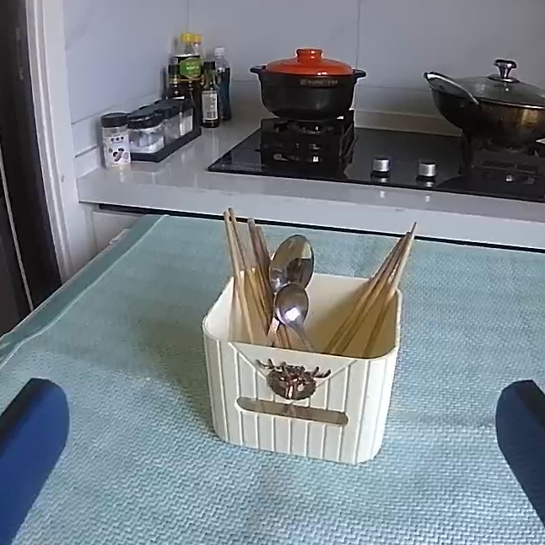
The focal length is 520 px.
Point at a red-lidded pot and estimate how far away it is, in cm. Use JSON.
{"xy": [310, 87], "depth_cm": 103.3}
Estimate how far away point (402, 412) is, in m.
0.492
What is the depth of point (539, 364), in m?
0.544
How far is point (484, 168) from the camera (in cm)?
98.9
